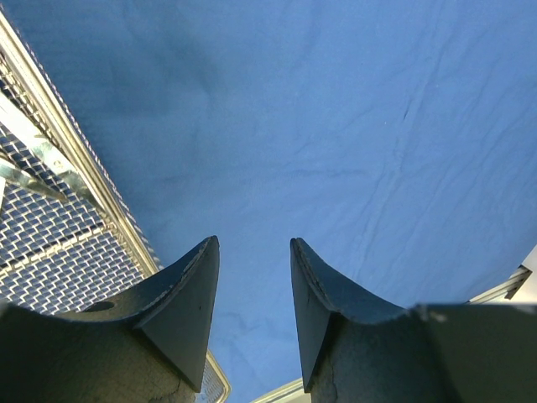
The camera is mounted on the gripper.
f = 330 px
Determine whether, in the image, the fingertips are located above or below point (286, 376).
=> above
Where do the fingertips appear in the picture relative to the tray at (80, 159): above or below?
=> below
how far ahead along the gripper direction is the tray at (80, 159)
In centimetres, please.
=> 1.4 centimeters
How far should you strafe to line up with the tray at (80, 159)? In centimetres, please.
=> left by 6.9 centimeters
